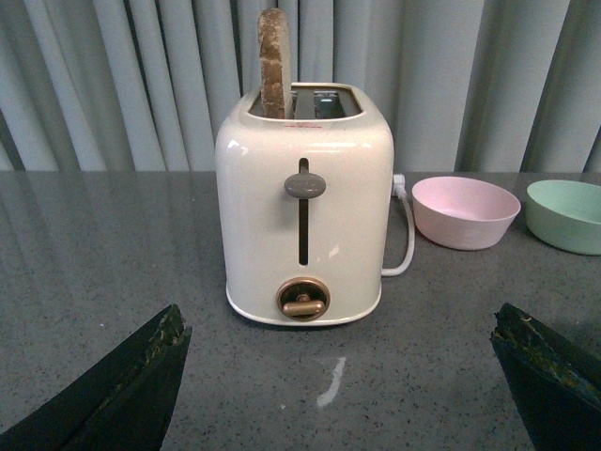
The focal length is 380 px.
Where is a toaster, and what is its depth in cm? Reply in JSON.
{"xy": [303, 180], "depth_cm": 21.7}
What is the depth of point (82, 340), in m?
0.30
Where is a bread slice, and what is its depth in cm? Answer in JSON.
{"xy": [274, 39], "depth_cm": 28.3}
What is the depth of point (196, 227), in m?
0.46
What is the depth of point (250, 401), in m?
0.25
